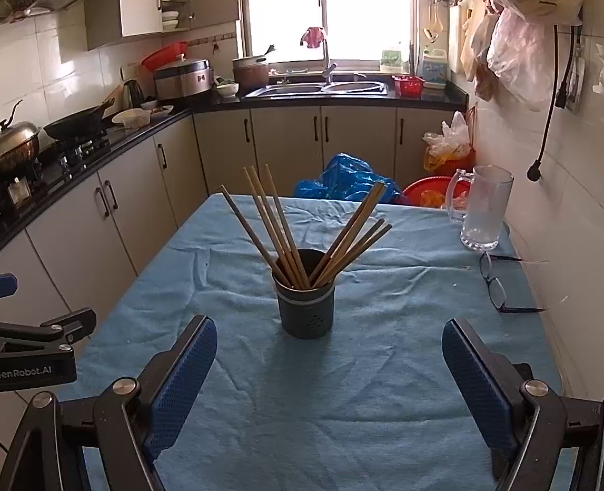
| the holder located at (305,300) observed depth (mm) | 382 |
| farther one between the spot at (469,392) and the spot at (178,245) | spot at (178,245) |
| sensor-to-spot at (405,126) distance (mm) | 1409 |
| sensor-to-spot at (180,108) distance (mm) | 1559 |
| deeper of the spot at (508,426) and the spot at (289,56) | spot at (289,56) |
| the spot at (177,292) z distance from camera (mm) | 521 |
